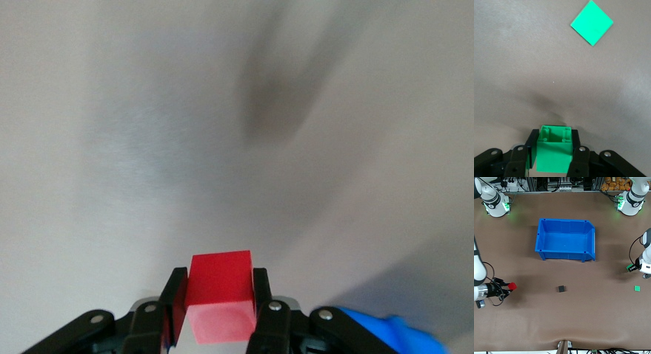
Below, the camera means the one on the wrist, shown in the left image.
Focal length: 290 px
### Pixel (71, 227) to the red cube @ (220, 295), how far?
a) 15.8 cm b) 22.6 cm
b

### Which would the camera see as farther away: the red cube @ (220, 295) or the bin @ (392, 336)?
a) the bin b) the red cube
a

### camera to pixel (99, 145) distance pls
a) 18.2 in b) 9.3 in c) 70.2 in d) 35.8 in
b

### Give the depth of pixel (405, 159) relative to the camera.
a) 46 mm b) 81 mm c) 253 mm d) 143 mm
c

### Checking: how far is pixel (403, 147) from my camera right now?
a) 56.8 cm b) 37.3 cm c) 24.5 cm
c

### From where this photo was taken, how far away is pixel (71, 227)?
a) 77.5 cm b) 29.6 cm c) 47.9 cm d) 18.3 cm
b

